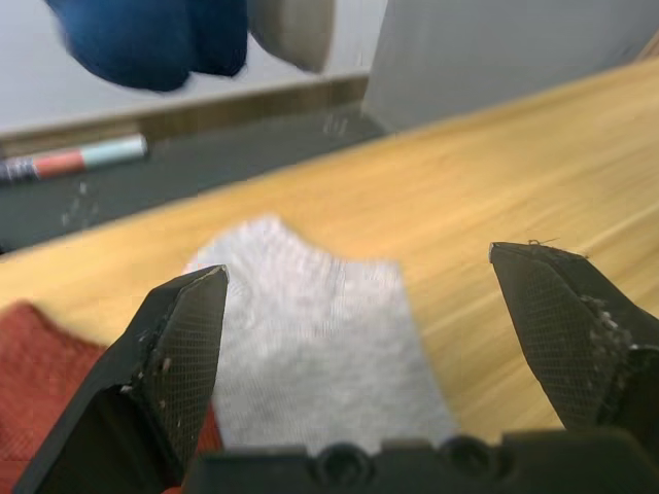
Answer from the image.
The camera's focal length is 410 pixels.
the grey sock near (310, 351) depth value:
14.4 cm
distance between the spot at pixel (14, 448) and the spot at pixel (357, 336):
10.9 cm
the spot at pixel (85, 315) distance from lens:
14.1 cm
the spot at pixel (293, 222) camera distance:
17.7 cm
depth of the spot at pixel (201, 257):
15.4 cm
